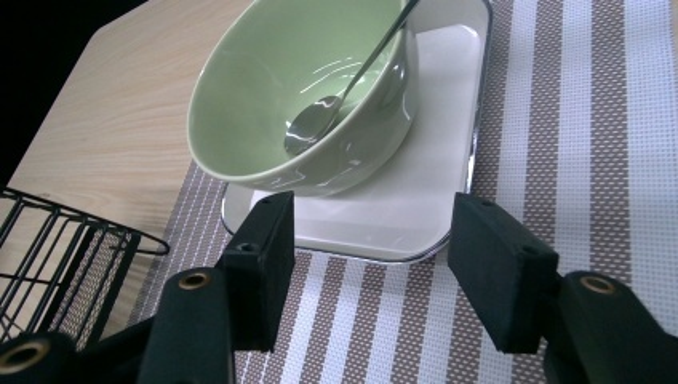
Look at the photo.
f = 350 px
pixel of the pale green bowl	<304, 96>
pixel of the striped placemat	<608, 144>
